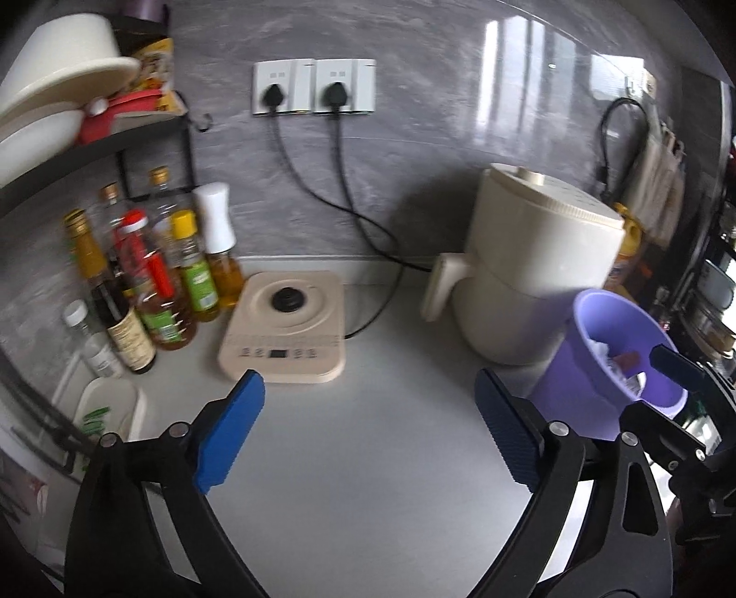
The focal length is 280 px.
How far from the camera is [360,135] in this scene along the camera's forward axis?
0.378 metres

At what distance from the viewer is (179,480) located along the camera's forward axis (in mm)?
47

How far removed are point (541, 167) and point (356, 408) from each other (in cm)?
51.1

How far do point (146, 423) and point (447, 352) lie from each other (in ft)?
1.457

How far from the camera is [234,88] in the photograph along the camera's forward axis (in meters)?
0.303

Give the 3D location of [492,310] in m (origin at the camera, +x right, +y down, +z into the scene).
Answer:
(0.166, 0.020, 0.351)

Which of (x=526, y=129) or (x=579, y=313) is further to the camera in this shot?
(x=526, y=129)

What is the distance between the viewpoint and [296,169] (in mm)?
402

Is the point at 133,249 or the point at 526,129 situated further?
the point at 526,129

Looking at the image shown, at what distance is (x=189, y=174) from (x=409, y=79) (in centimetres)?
37.1

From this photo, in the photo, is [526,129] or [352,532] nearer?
[352,532]

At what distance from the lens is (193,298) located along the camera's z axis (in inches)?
15.17

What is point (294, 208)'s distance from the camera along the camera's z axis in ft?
1.449

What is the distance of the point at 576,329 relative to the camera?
219 millimetres

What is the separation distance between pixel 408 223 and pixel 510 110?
0.909 feet

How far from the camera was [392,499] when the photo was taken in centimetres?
23.7

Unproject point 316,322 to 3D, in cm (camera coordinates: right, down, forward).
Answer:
(-7.3, 3.9, 40.1)

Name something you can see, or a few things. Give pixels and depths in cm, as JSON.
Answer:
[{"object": "bin", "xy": [598, 322], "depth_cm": 28.6}]
